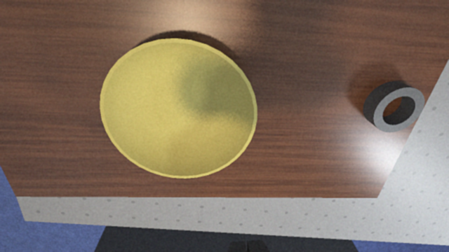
Question: Is the spot at x=139, y=217 less than 10 centimeters out from the lens? Reply YES or NO.
Answer: NO

Question: Let me check the distance from the spot at x=277, y=219 to the spot at x=139, y=217. In cm, please. No need to be exact.
Answer: Somewhere around 19 centimeters.

Question: Verify: the spot at x=168, y=14 has smaller depth from the camera than the spot at x=167, y=95. Reply YES or NO.
Answer: YES

